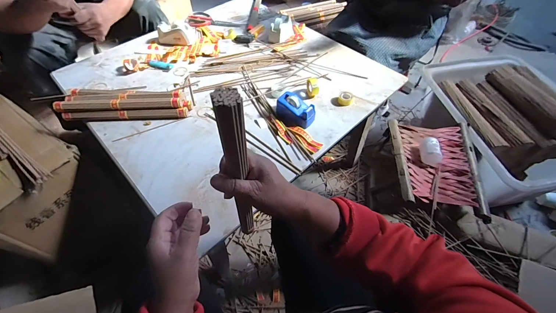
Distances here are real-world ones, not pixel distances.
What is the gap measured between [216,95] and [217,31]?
846 mm

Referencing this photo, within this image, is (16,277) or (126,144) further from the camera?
(16,277)

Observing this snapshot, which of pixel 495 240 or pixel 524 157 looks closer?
pixel 495 240

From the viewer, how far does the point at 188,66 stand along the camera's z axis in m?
0.835

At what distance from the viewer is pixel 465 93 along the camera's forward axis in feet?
3.109

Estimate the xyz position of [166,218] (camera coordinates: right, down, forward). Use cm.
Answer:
(-13.4, 7.5, 31.6)

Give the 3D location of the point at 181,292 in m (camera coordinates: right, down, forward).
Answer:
(-0.105, 0.147, 0.285)

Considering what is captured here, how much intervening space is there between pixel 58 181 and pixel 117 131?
0.209 meters

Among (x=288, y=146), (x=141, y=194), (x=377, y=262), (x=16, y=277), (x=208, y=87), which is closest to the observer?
(x=377, y=262)

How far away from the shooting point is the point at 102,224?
923 mm

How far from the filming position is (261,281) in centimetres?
86.0

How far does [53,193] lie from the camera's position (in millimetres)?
685

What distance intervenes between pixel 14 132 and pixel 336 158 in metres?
1.055

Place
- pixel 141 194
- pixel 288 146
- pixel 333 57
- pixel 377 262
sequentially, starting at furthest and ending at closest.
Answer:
pixel 333 57 > pixel 288 146 > pixel 141 194 > pixel 377 262

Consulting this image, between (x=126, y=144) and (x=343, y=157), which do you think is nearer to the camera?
(x=126, y=144)

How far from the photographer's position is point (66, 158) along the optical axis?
686 millimetres

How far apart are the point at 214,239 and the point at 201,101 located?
408 mm

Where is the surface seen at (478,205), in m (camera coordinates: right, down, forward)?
(0.530, 0.128, 0.694)

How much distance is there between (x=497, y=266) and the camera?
0.679 meters

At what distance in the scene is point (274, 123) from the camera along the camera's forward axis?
681 mm

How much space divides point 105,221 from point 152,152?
479 millimetres

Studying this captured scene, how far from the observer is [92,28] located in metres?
0.772

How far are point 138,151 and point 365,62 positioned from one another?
0.719 m
